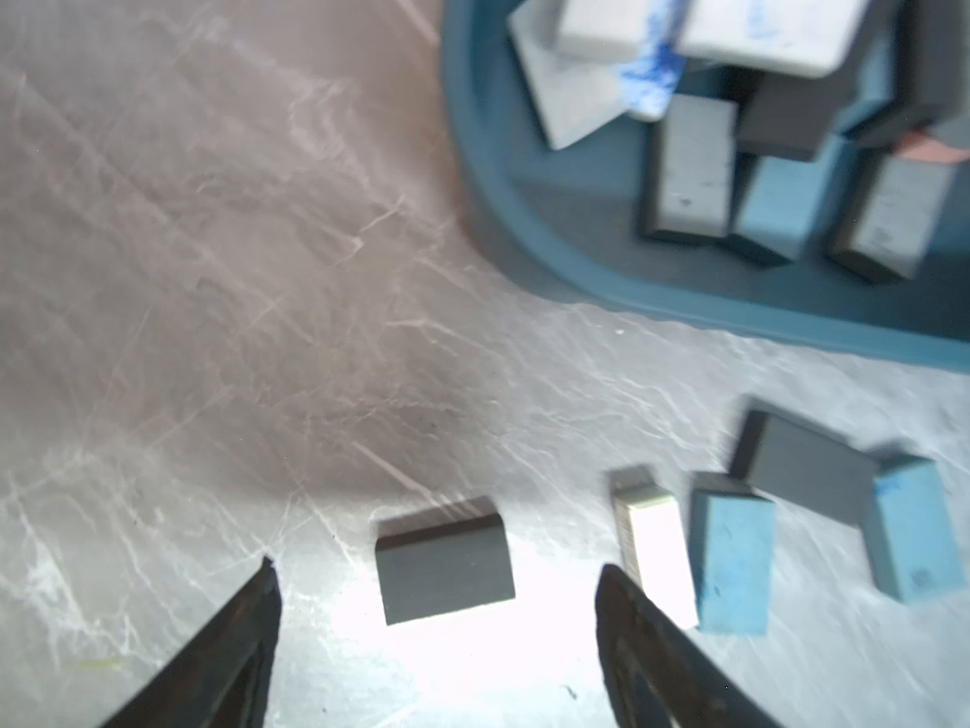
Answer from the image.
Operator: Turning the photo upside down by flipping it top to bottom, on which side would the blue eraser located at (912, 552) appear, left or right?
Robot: right
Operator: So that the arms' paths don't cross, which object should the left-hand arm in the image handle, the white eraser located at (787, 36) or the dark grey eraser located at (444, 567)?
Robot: the dark grey eraser
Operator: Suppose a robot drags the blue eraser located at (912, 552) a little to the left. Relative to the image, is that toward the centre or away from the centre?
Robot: toward the centre
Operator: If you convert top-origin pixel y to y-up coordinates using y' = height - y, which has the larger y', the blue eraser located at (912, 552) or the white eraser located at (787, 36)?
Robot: the white eraser
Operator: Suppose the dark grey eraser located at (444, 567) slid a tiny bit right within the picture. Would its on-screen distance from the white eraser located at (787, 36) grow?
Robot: no
